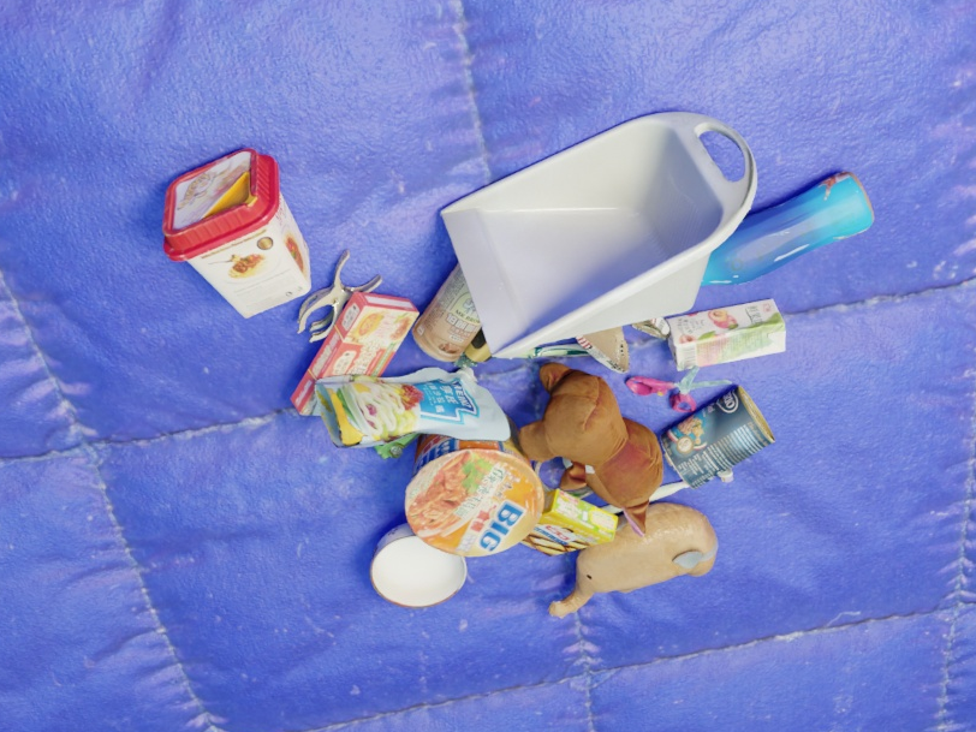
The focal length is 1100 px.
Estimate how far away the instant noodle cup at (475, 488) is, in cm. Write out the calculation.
Edges: (404, 497), (545, 496)
True span across the line of sight ≈ 15.7 cm
Span in pixels = √((545 - 404)² + (497 - 496)²) = 141 px
Depth = focal length · true span / span in pixels = 1100 · 15.7 / 141 = 122.5 cm
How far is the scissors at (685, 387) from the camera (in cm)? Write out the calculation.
Edges: (636, 394), (729, 381)
True span across the line of sight ≈ 10.4 cm
Span in pixels = √((729 - 636)² + (394 - 381)²) = 94 px
Depth = focal length · true span / span in pixels = 1100 · 10.4 / 94 = 121.7 cm
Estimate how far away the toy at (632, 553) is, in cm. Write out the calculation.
Edges: (548, 608), (716, 557)
True span across the line of sight ≈ 21.3 cm
Span in pixels = √((716 - 548)² + (608 - 557)²) = 176 px
Depth = focal length · true span / span in pixels = 1100 · 21.3 / 176 = 133.1 cm
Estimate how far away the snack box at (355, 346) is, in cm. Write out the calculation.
Edges: (385, 294), (309, 415)
True span across the line of sight ≈ 15.1 cm
Span in pixels = √((385 - 309)² + (415 - 294)²) = 143 px
Depth = focal length · true span / span in pixels = 1100 · 15.1 / 143 = 116.2 cm
